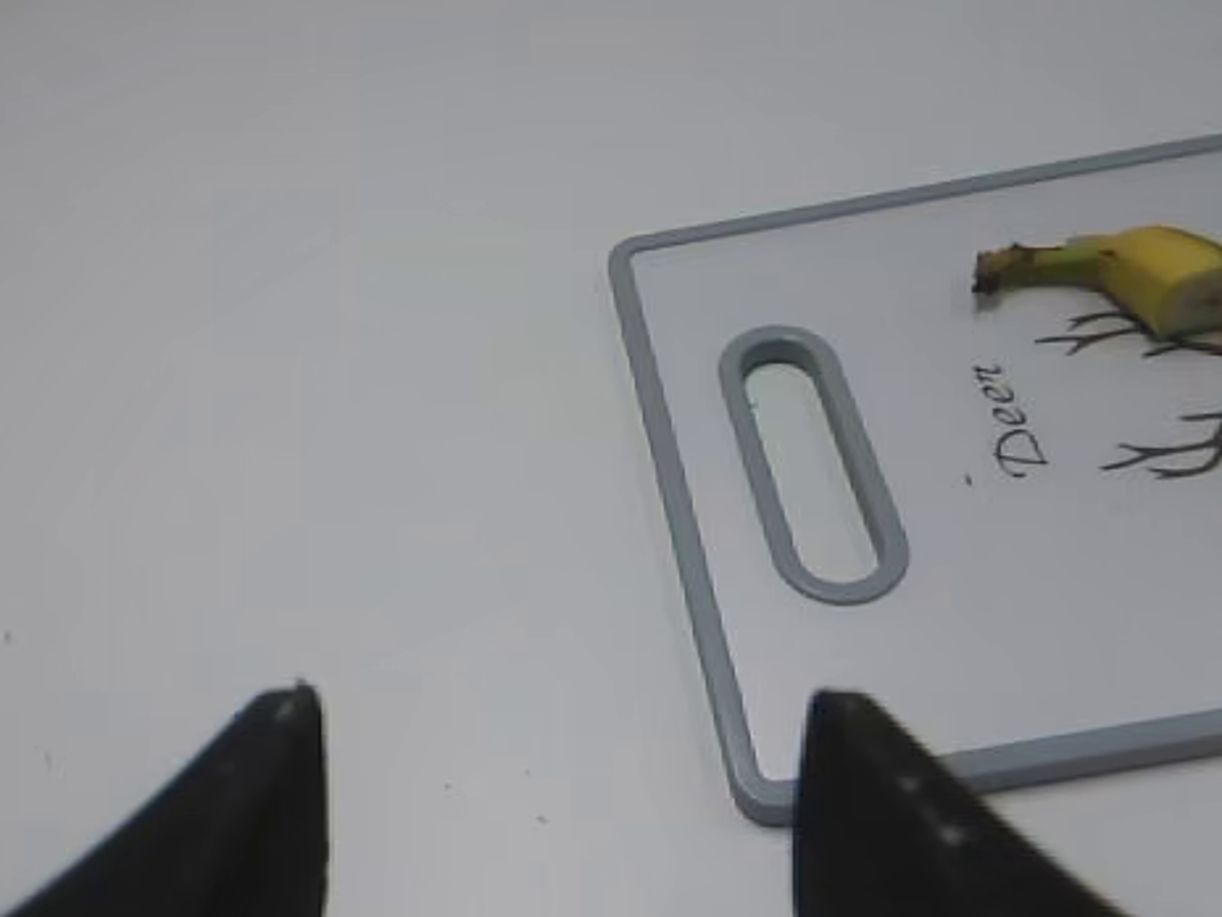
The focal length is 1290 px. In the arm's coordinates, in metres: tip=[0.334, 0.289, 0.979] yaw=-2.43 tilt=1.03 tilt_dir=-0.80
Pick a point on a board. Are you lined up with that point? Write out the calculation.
Board: at (691, 509)
Going straight down, the gripper lands: below the image
Offset right in the image ≈ 0.025 m
Offset up in the image ≈ 0.186 m
Image right, in the arm's axes = (cos(yaw), sin(yaw)) = (cos(-2.43), sin(-2.43)) = (-0.757, -0.653)
Image up, in the arm's axes = (-sin(yaw), cos(yaw)) = (0.653, -0.757)
Move = offset right · image right + offset up · image up = 0.025 · (-0.757, -0.653) + 0.186 · (0.653, -0.757) = (0.103, -0.157) m
New position = tip + move = (0.334, 0.289) + (0.103, -0.157) = (0.437, 0.132) m
Distance to move = √(0.103² + (-0.157)²) = 0.188 m
Lined up (within 0.02 m)? 0.188 ≥ 0.02, so no
